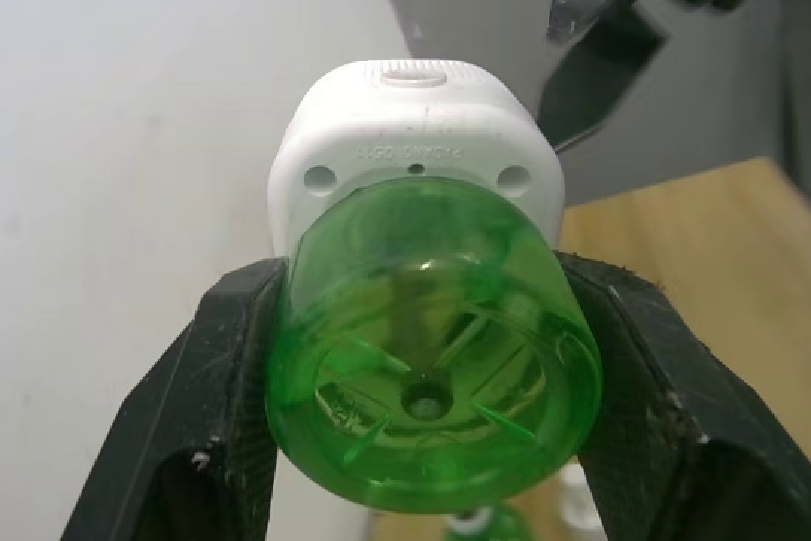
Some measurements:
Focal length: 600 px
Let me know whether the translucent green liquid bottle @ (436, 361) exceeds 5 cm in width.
No.
